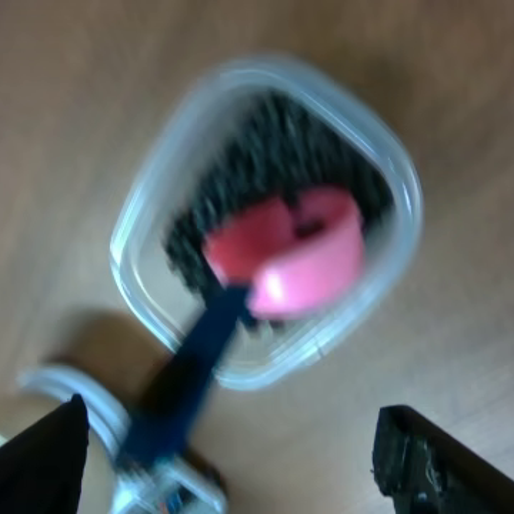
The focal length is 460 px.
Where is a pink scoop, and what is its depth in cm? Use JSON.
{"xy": [289, 250], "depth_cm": 21.3}
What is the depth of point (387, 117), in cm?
23.7
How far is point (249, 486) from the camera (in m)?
0.396
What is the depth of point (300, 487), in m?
0.370
